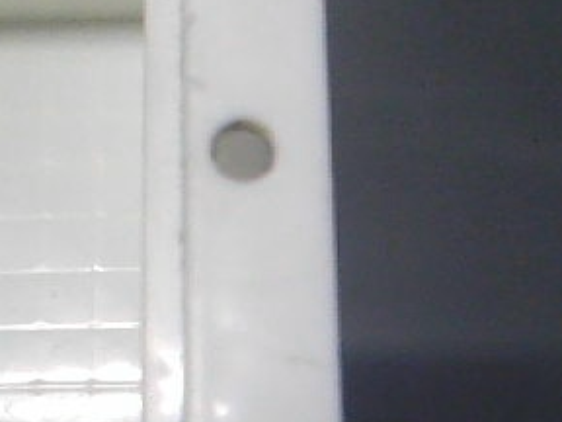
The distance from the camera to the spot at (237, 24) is 9.6 cm.
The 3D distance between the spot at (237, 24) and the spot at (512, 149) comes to 115.4 cm.
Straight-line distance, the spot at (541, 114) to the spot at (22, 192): 100.9 cm.
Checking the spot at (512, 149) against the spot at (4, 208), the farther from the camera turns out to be the spot at (512, 149).
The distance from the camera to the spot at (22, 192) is 31.5 cm.
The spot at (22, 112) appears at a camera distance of 32.2 cm.
